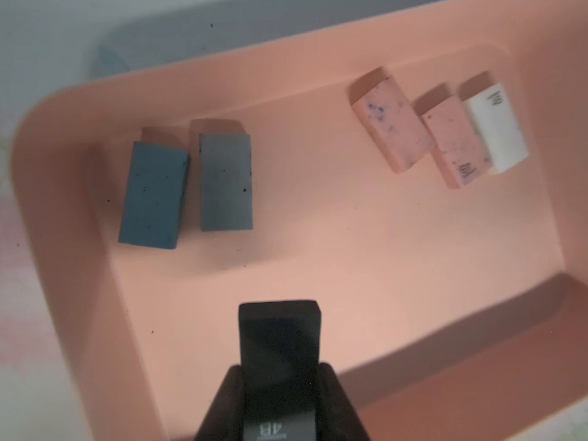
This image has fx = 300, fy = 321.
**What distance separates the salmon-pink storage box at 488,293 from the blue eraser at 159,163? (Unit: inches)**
7.7 inches

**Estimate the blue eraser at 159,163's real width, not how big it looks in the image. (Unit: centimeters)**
2.4 centimeters

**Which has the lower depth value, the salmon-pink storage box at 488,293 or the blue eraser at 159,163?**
the blue eraser

